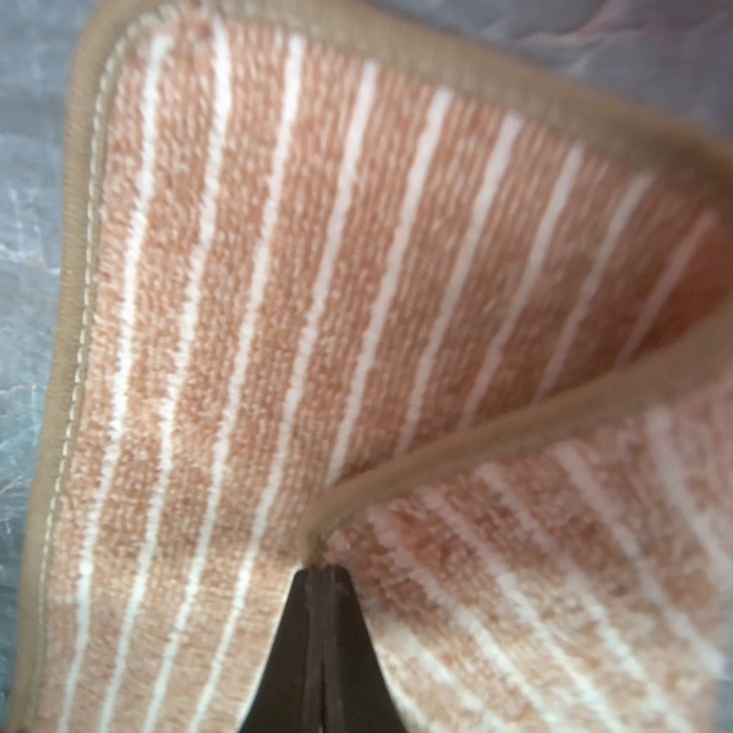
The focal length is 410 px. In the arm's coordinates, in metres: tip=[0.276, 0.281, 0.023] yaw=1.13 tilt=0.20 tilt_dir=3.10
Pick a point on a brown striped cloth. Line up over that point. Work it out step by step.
Brown striped cloth: at (379, 258)
Going straight down, the gripper lands at: (321, 565)
Gap right in the image ~ 0.011 m
Gap up in the image ~ 0.070 m
Image right, in the arm's axes = (cos(yaw), sin(yaw)) = (cos(1.13), sin(1.13)) = (0.427, 0.904)
Image up, in the arm's axes = (-sin(yaw), cos(yaw)) = (-0.904, 0.427)
Move = gap right * image right + gap up * image up = 0.011 * (0.427, 0.904) + 0.070 * (-0.904, 0.427) = (-0.059, 0.040) m
New position = tip + move = (0.276, 0.281) + (-0.059, 0.040) = (0.217, 0.321) m
Distance to move = sqrt((-0.059)**2 + 0.040**2) = 0.071 m
Lined up before the move (within 0.02 m)? 0.071 >= 0.02, so no
